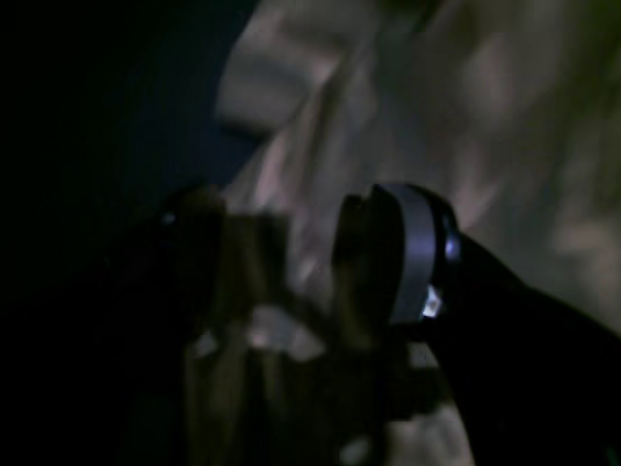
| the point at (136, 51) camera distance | 19.7 cm |
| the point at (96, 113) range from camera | 19.3 cm |
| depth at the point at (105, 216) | 18.0 cm |
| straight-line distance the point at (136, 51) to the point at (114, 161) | 6.3 cm |
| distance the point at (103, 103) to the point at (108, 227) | 6.9 cm |
